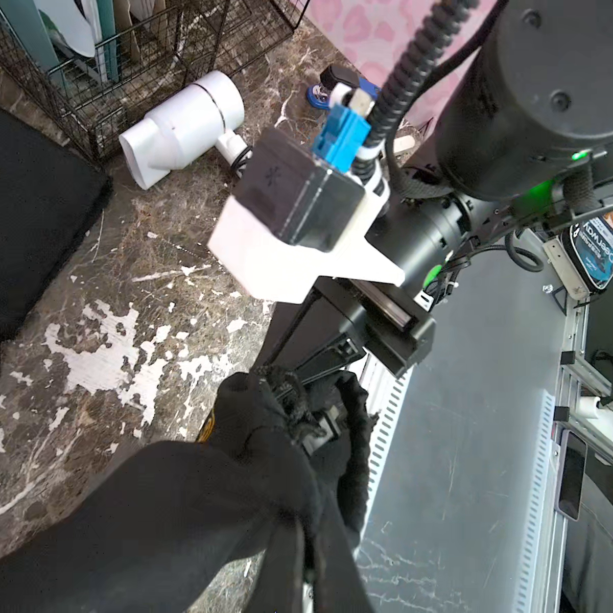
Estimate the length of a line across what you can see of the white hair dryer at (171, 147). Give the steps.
Actual span ~ 16.4 cm
Edge pixels: (131, 172), (243, 104)
Span in the image = sqrt((243 - 131)**2 + (172 - 104)**2) = 131 px
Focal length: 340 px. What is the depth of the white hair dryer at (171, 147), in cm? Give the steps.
Depth = focal length * actual span / span in the image = 340 * 16.4 / 131 = 42.6 cm
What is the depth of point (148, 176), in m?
0.409
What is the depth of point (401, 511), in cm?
51.0
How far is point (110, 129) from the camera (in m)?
0.422
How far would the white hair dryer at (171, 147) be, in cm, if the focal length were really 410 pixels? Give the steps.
Depth = focal length * actual span / span in the image = 410 * 16.4 / 131 = 51.3 cm
